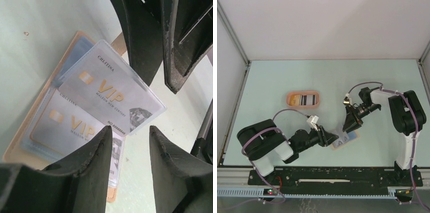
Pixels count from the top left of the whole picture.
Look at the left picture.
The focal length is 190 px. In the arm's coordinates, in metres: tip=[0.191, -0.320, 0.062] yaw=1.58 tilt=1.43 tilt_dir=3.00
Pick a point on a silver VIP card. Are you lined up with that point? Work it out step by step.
Silver VIP card: at (96, 86)
Spot straight below the gripper: (88, 144)
Error right in the picture ≈ -0.021 m (measured in the arm's xy plane; from this camera angle, the point appears right of the landing spot)
Error up in the picture ≈ 0.041 m
Picture right, in the arm's axes = (cos(yaw), sin(yaw)) = (cos(1.58), sin(1.58)) = (-0.009, 1.000)
Picture up, in the arm's axes = (-sin(yaw), cos(yaw)) = (-1.000, -0.009)
Move = error right × picture right + error up × picture up = -0.021 × (-0.009, 1.000) + 0.041 × (-1.000, -0.009) = (-0.041, -0.021) m
Goal = tip + move = (0.191, -0.320) + (-0.041, -0.021) = (0.150, -0.341) m
Distance to move = √((-0.041)² + (-0.021)²) = 0.046 m
Lined up (within 0.02 m)? 0.046 ≥ 0.02, so no
